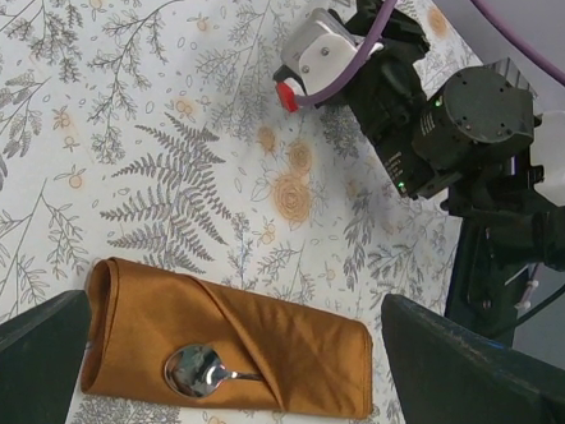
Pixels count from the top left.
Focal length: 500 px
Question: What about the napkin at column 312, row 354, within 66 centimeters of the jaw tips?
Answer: Yes.

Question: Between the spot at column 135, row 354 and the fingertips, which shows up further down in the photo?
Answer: The spot at column 135, row 354.

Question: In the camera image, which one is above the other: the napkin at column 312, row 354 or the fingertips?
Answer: The fingertips.

